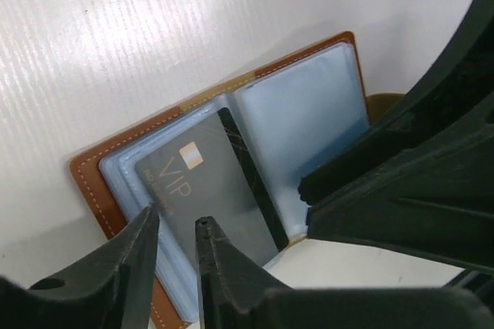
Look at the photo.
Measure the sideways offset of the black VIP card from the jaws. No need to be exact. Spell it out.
Right one centimetre

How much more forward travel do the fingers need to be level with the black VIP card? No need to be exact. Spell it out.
Three centimetres

